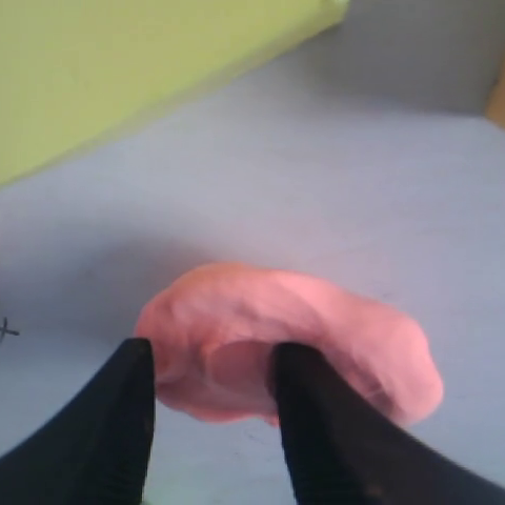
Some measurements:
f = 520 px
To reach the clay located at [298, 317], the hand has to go right.
